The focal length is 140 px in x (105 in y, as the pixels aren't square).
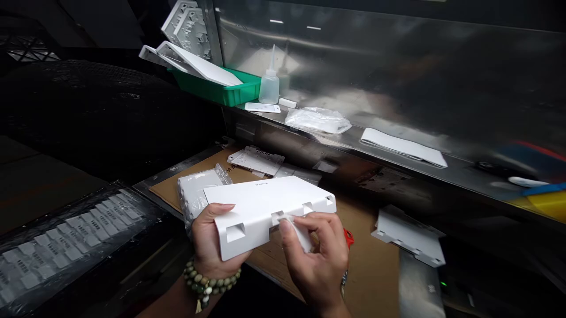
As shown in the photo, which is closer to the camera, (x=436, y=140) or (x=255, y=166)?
(x=436, y=140)

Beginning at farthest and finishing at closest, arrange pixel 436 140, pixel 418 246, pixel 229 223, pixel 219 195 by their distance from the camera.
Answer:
pixel 418 246 > pixel 436 140 > pixel 219 195 > pixel 229 223

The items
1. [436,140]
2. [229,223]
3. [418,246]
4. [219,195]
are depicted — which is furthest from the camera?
[418,246]

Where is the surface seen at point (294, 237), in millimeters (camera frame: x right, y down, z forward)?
(17, 125, 169)

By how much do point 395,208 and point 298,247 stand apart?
0.685m

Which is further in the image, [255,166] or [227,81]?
[255,166]

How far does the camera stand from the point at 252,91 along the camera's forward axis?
1.471 ft

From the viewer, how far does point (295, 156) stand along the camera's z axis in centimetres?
75.3

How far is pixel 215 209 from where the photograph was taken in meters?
0.180

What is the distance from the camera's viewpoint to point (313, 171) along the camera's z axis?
2.265ft

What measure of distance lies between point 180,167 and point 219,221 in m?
0.657

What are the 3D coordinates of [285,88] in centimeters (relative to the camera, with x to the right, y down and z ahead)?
(1.6, -33.3, 48.2)

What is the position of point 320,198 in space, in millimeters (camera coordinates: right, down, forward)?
(78, 100, 270)

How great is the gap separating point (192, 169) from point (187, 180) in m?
0.134

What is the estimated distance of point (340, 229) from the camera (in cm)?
17.4

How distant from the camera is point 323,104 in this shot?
1.417ft

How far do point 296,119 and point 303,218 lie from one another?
12.53 inches

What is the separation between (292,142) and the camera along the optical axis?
814 mm

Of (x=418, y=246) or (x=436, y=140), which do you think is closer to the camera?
(x=436, y=140)

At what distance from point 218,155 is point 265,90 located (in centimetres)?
49.9

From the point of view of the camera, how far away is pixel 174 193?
563 millimetres

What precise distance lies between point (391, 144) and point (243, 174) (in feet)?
1.917

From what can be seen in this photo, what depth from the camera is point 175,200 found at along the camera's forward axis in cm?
54.9
